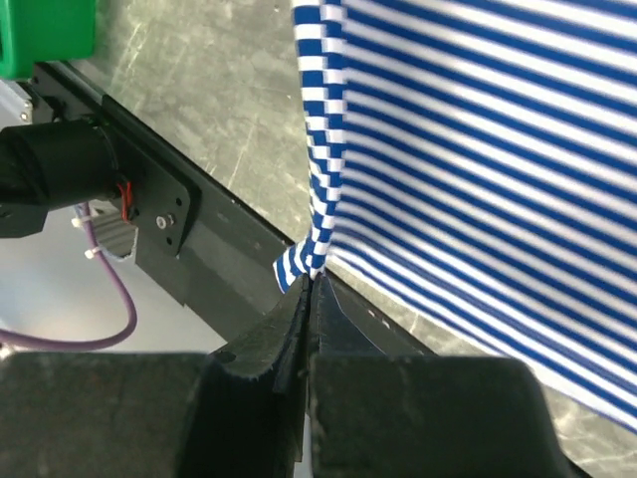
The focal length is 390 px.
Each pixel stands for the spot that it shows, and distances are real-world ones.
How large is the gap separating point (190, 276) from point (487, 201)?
9.43 inches

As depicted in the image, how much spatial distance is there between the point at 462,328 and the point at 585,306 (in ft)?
0.19

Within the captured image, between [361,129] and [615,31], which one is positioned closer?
[615,31]

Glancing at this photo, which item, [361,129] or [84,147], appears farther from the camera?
[84,147]

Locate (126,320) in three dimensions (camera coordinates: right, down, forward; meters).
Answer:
(-0.211, 0.088, 0.412)

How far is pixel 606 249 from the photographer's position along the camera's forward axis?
161 mm

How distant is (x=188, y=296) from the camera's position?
33.2cm

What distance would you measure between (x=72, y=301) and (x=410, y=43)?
0.47 m

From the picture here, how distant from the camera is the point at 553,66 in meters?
0.14

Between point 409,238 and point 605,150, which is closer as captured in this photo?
point 605,150

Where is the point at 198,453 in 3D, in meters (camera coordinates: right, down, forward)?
(-0.011, 0.019, 0.034)

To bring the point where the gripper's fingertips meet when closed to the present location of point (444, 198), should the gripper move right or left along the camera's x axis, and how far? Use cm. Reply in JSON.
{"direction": "right", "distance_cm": 6.1}

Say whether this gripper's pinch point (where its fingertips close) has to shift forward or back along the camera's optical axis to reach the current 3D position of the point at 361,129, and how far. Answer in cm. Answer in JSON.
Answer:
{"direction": "forward", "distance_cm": 3.9}

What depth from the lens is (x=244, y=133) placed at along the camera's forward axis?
24.9 cm

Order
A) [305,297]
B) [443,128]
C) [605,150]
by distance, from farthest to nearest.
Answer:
[443,128]
[605,150]
[305,297]

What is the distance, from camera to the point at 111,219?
35.6 centimetres

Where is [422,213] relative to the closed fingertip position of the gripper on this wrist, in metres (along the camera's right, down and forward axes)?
(0.053, -0.030, 0.044)

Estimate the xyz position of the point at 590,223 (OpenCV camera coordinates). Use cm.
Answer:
(10.9, -0.6, 16.0)

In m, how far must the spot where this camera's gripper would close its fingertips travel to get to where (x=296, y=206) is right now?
0.11

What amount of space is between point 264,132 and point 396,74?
9.8cm

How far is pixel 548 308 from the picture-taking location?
180 mm

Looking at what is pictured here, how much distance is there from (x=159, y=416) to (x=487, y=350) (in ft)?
0.68

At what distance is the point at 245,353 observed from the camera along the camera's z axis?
0.08 m

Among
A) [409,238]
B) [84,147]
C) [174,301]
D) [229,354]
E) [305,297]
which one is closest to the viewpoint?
[229,354]

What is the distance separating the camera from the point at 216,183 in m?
0.28

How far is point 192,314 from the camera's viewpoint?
340 mm
